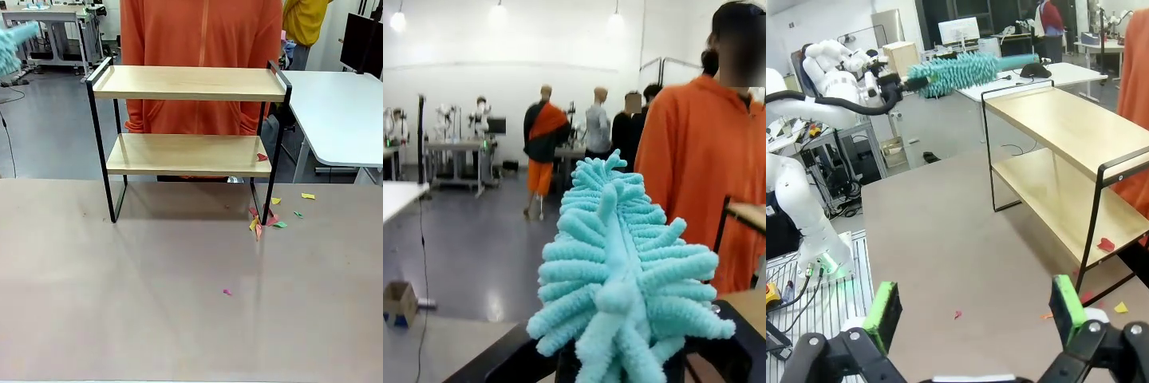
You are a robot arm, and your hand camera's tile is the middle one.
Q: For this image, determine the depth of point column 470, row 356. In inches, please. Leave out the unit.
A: 57.4
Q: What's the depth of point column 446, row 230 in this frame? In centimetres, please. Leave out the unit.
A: 317.6
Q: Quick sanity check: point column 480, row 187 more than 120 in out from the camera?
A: yes
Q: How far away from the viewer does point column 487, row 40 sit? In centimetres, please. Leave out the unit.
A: 529.5
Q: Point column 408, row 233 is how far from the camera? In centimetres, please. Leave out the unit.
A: 296.5
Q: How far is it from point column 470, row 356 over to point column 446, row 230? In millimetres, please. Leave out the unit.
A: 2002
